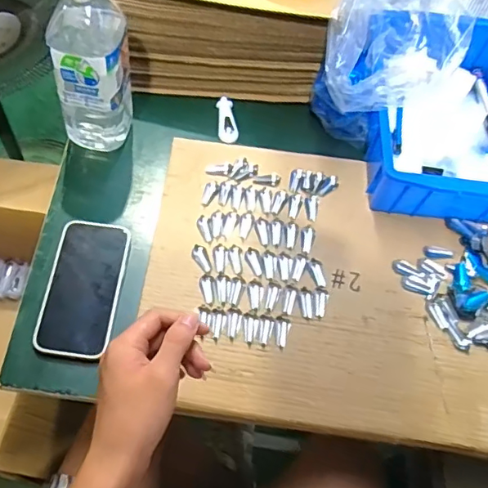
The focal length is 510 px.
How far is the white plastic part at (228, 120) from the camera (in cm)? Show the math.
Edge pixels: (221, 97), (230, 144)
Physical size ~ 6.8 cm
Size in pixels = sqrt((230 - 221)**2 + (144 - 97)**2) = 48 px
Depth = focal length * physical size / size in pixels = 510 * 6.8 / 48 = 72.2 cm
